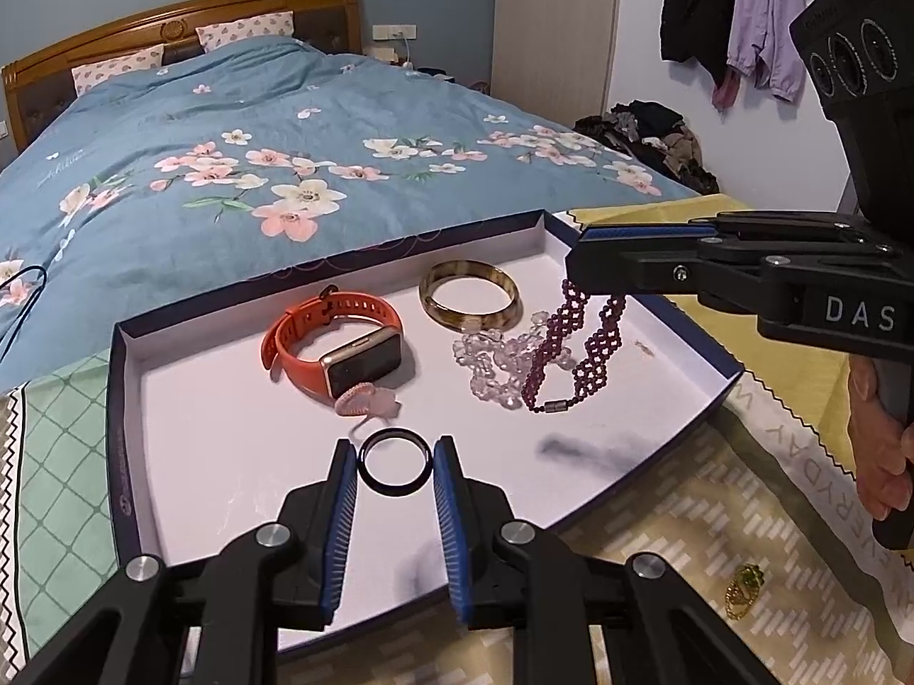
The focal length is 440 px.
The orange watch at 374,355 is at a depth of 8.2 in.
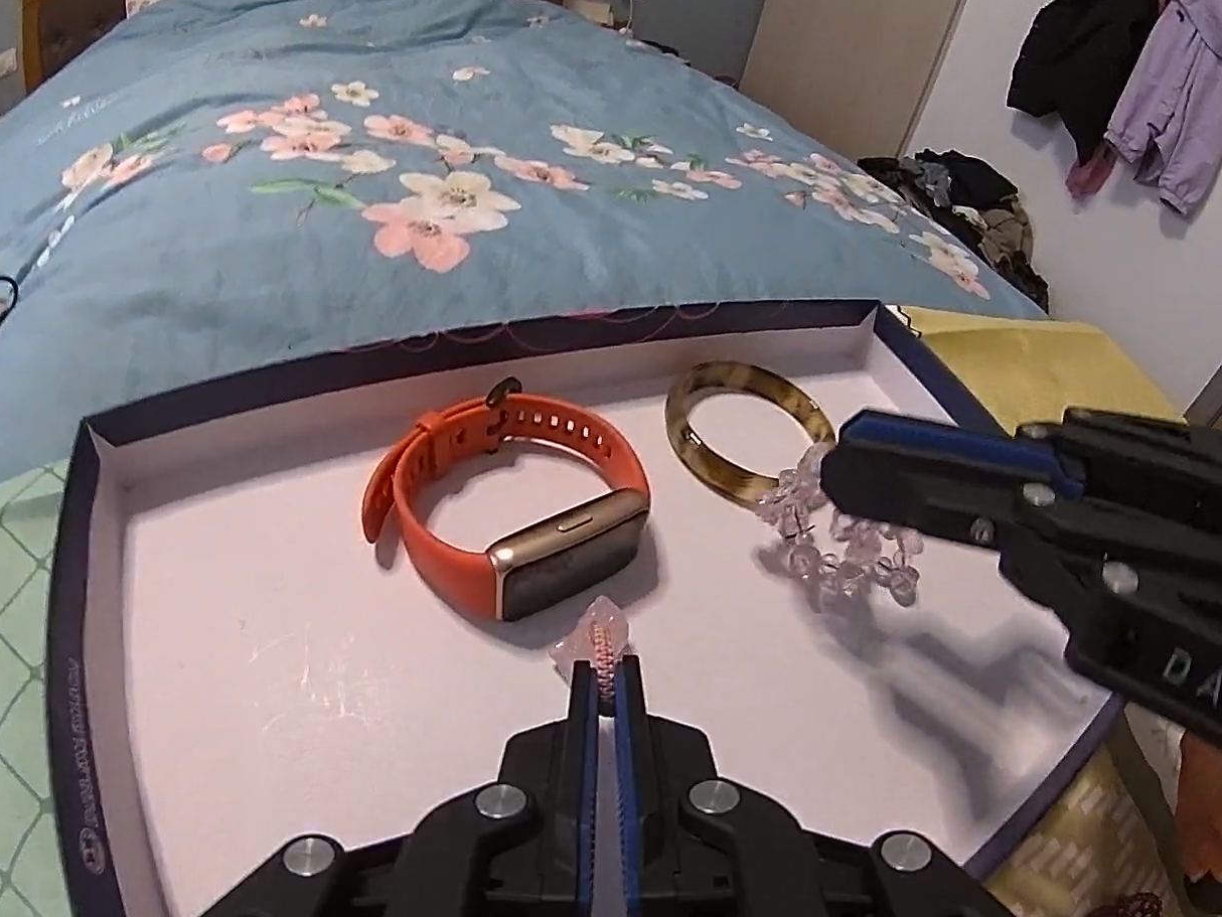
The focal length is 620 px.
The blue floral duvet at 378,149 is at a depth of 17.5 in.
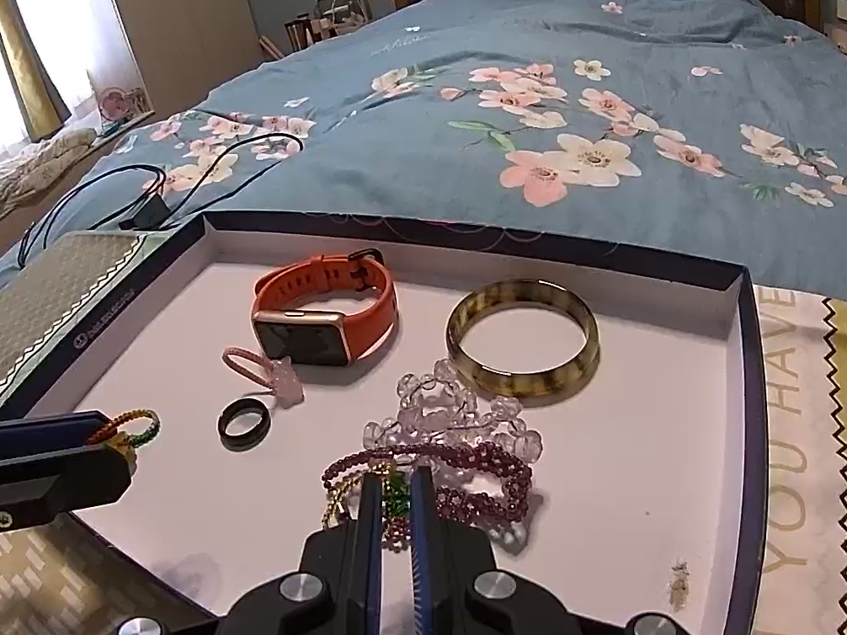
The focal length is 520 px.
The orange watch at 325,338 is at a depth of 8.2 in.
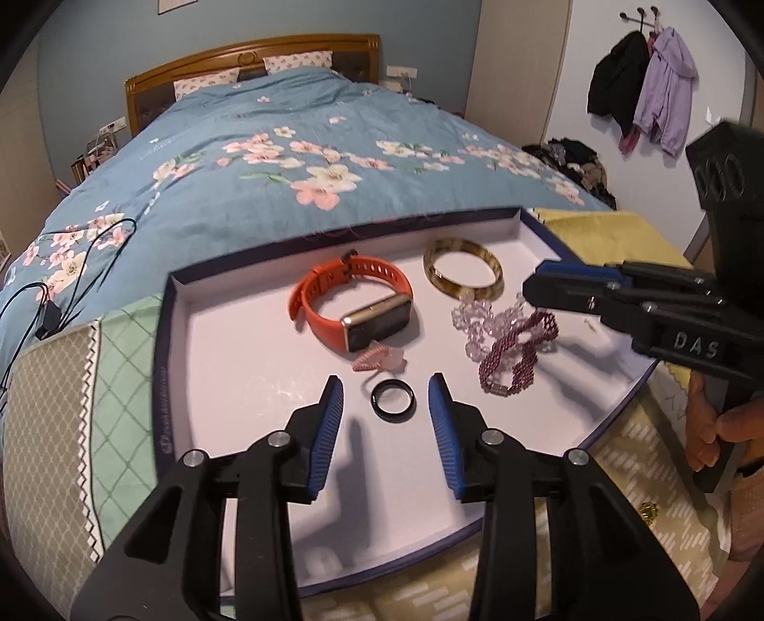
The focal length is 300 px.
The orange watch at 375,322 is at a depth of 6.1 in.
